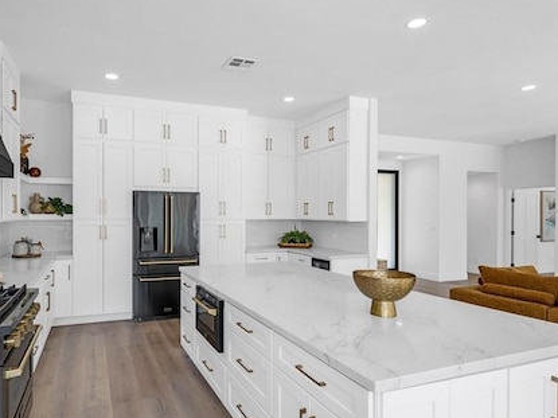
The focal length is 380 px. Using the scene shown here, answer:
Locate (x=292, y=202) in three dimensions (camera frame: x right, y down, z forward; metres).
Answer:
(0.17, -0.10, 5.95)

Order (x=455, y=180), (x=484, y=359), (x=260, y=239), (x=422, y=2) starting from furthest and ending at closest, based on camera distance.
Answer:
(x=455, y=180) > (x=260, y=239) > (x=422, y=2) > (x=484, y=359)

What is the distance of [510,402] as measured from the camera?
4.80 feet

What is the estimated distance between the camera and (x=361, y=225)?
530cm

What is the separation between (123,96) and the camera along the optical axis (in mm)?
4355

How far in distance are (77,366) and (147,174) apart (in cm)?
235

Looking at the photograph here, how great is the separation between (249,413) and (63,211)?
354 cm

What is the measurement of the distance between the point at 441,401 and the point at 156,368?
2.45 meters

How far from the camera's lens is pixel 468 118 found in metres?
6.18

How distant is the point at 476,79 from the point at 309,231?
3.03 metres

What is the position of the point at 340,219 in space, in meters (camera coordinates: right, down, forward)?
(0.76, 0.14, 5.08)

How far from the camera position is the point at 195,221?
4.64 meters

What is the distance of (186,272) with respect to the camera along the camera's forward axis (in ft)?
10.1

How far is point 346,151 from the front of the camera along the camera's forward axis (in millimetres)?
4945

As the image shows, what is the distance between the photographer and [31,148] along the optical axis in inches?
174

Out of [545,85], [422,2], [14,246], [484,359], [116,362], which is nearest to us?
[484,359]

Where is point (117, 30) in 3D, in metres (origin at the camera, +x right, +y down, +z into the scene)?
(-1.24, -1.37, 2.76)

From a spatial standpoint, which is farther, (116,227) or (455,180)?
(455,180)

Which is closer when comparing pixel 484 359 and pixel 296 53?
pixel 484 359

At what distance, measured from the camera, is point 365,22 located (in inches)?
115

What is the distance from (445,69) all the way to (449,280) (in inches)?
204

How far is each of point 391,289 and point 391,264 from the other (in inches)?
290

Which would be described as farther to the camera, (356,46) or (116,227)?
(116,227)
